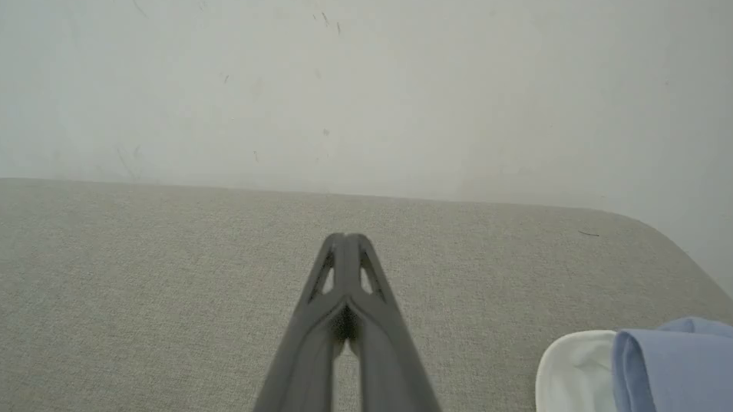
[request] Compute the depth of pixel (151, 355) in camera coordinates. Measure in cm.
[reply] Its depth is about 26.0 cm.
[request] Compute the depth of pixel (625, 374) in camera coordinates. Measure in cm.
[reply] Its depth is about 21.3 cm.
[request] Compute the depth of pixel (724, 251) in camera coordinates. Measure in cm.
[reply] Its depth is about 63.7 cm.
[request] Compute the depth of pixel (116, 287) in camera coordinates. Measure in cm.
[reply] Its depth is about 31.6 cm.
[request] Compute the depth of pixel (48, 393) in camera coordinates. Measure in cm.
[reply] Its depth is about 23.4 cm.
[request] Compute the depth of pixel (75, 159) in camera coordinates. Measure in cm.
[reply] Its depth is about 70.2 cm.
